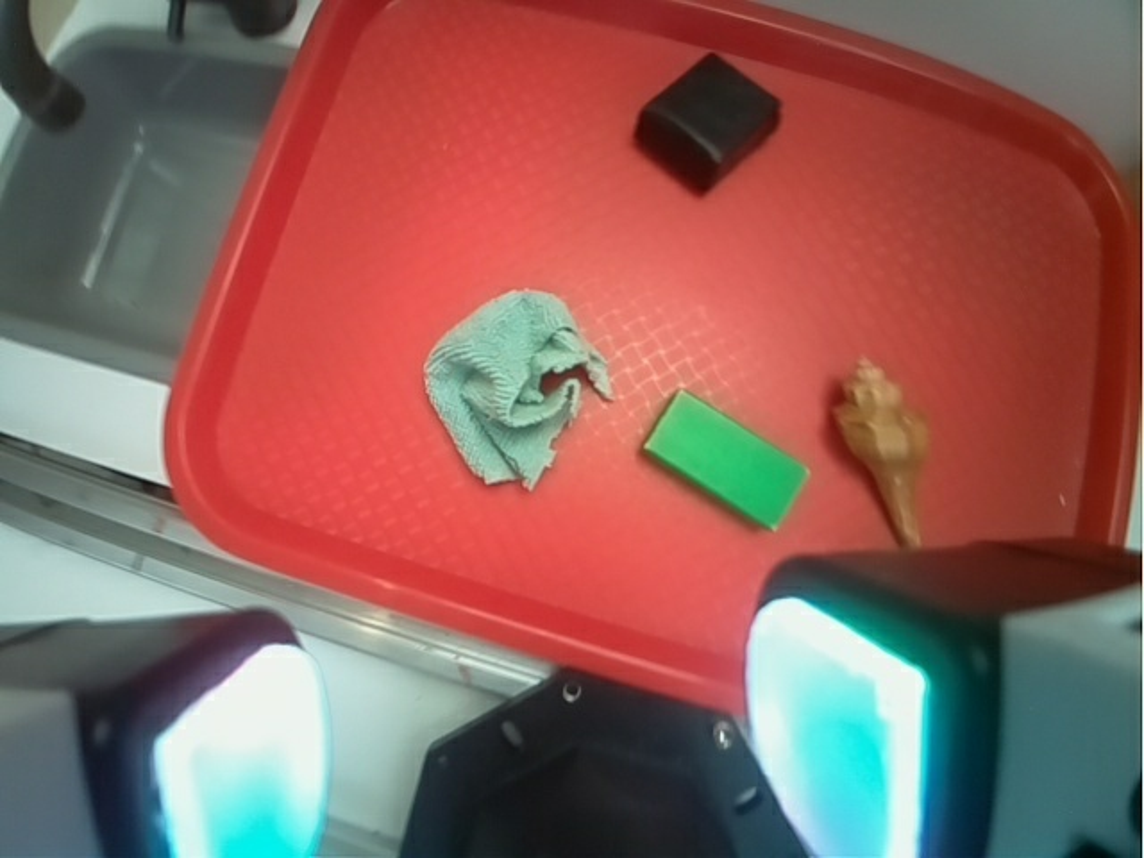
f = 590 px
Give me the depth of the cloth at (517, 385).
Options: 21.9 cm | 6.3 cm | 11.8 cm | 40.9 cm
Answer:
21.9 cm
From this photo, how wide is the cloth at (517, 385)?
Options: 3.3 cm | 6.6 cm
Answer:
6.6 cm
